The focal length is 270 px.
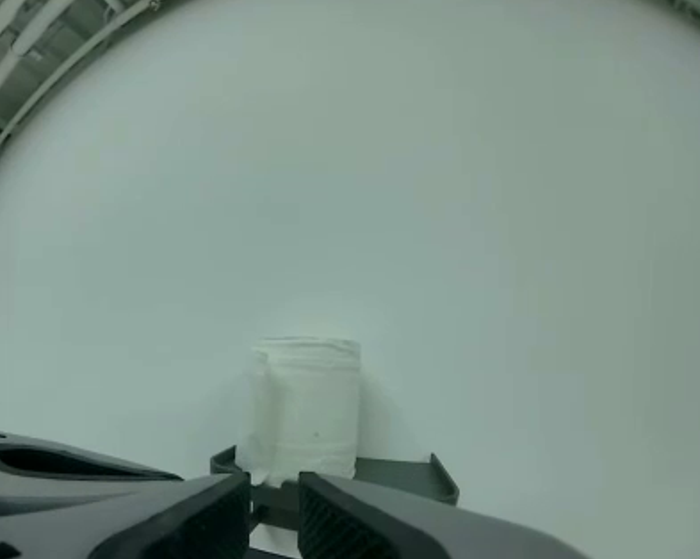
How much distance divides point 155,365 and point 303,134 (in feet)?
1.201

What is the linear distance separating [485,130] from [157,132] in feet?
1.778

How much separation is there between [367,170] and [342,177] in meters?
0.030

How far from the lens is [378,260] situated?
0.938ft

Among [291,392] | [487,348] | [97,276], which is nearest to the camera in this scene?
[291,392]

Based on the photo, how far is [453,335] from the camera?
0.839 ft

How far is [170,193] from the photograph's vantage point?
357mm

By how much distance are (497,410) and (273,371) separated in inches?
8.33

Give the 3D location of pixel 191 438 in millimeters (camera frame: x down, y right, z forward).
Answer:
(177, -173, 230)

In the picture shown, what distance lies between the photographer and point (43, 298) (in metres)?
0.334

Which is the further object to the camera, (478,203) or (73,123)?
(73,123)

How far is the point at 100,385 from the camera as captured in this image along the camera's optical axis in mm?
258

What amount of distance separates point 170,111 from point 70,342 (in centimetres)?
49.2

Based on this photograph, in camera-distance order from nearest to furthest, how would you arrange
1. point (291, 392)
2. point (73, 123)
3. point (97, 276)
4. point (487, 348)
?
point (291, 392), point (487, 348), point (97, 276), point (73, 123)

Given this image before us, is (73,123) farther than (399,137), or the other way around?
(73,123)

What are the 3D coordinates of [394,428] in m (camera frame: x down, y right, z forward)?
(0.133, 0.047, 0.229)

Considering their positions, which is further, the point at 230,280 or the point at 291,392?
the point at 230,280

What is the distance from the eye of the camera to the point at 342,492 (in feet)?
0.258

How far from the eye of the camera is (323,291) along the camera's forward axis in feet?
0.917

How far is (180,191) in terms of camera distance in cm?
35.4

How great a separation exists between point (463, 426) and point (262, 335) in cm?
21.7

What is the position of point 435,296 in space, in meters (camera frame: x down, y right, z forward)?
(0.015, 0.083, 0.270)

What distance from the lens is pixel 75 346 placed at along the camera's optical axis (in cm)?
28.5
